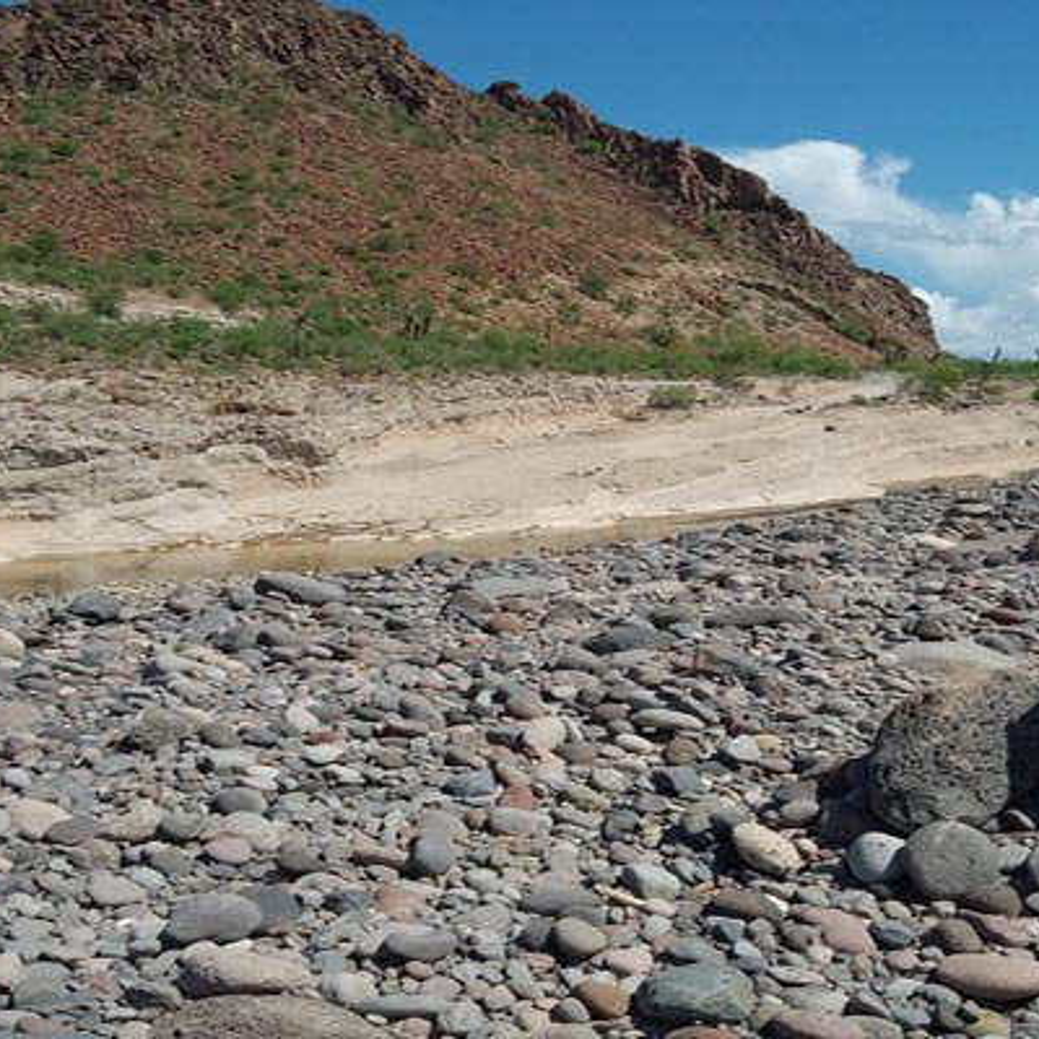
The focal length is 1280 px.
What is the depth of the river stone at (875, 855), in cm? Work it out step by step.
Opposite edges: (845, 858), (902, 858)
Physical size ≈ 18.6 cm
Apparent size = 902 − 845 = 57 px
Depth = focal length × physical size / apparent size = 1280 × 18.6 / 57 = 417.7 cm
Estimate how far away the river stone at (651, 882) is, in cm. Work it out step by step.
Opposite edges: (620, 880), (680, 881)
Physical size ≈ 19.7 cm
Apparent size = √((680 − 620)² + (881 − 880)²) = 60 px
Depth = focal length × physical size / apparent size = 1280 × 19.7 / 60 = 420.3 cm
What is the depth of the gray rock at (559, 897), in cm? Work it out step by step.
Opposite edges: (520, 898), (601, 902)
Physical size ≈ 25.9 cm
Apparent size = √((601 − 520)² + (902 − 898)²) = 81 px
Depth = focal length × physical size / apparent size = 1280 × 25.9 / 81 = 409.3 cm
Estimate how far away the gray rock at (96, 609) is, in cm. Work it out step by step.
Opposite edges: (65, 607), (121, 607)
Physical size ≈ 34.9 cm
Apparent size = 121 − 65 = 56 px
Depth = focal length × physical size / apparent size = 1280 × 34.9 / 56 = 797.7 cm
